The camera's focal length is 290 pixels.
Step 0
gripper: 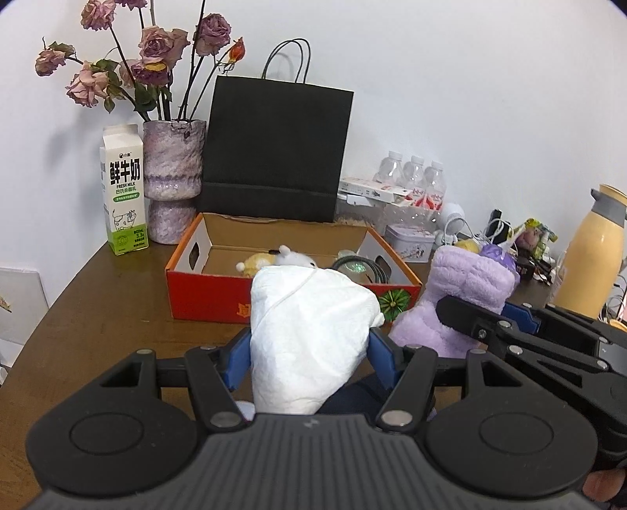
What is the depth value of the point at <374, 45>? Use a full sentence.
In this image, the depth of the point at <374, 45> is roughly 51.9 cm.
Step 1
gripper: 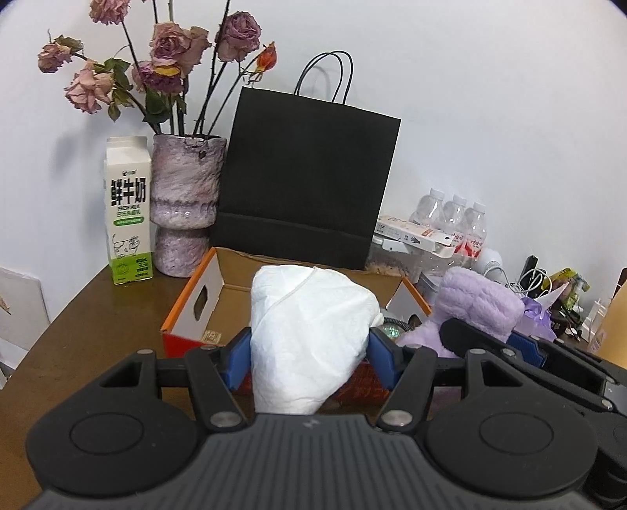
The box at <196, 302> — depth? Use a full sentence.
Measured from the camera, the box at <196, 302> is 34.4 cm away.
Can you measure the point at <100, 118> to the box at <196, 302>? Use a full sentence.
Taking depth into account, the point at <100, 118> and the box at <196, 302> are 46.8 cm apart.
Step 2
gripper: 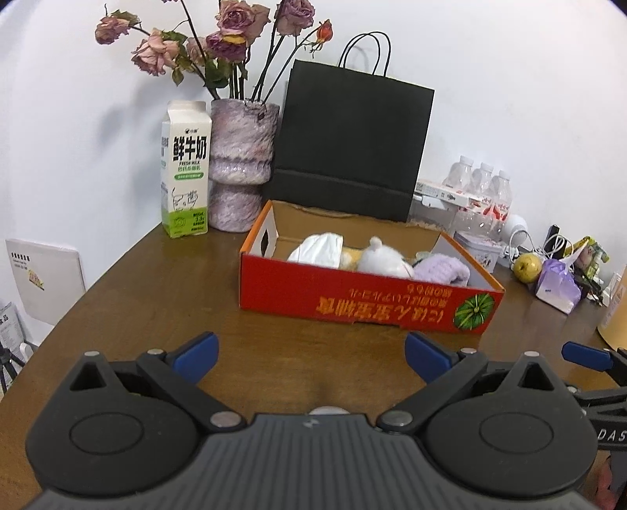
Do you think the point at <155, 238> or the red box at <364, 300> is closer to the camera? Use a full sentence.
Checking the point at <155, 238> against the red box at <364, 300>, the one with less depth is the red box at <364, 300>.
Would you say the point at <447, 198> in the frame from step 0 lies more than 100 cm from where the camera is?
no
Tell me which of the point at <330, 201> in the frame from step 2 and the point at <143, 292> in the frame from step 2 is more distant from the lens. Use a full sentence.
Of the point at <330, 201> in the frame from step 2 and the point at <143, 292> in the frame from step 2, the one farther from the camera is the point at <330, 201> in the frame from step 2.
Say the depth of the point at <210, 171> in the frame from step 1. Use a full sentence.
From the look of it, the point at <210, 171> in the frame from step 1 is 42.2 cm from the camera.
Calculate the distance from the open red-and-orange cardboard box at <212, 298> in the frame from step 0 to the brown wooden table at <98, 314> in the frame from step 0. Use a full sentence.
The open red-and-orange cardboard box at <212, 298> in the frame from step 0 and the brown wooden table at <98, 314> in the frame from step 0 are 17.3 cm apart.
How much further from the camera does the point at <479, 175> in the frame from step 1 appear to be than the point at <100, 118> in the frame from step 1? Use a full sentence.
The front-to-back separation from the point at <100, 118> in the frame from step 1 back to the point at <479, 175> in the frame from step 1 is 13.3 cm.
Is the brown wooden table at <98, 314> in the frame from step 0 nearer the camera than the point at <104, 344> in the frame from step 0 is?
no
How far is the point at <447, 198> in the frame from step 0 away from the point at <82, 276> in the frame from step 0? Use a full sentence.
The 3D distance between the point at <447, 198> in the frame from step 0 and the point at <82, 276> in the frame from step 0 comes to 85.3 cm.
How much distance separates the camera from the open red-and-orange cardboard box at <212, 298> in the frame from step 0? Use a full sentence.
Seen from the camera, the open red-and-orange cardboard box at <212, 298> in the frame from step 0 lies at a depth of 33.2 cm.
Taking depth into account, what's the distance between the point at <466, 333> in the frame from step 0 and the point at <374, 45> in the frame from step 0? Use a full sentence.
The point at <466, 333> in the frame from step 0 and the point at <374, 45> in the frame from step 0 are 65.1 cm apart.
